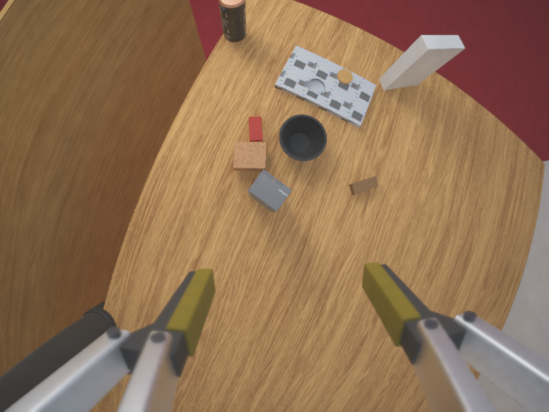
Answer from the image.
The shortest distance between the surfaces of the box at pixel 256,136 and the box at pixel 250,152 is 0.4 inches.
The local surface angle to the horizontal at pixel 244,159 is 0 deg.
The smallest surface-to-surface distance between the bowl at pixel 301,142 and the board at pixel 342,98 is 2.1 inches.
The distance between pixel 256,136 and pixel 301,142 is 3.6 inches.
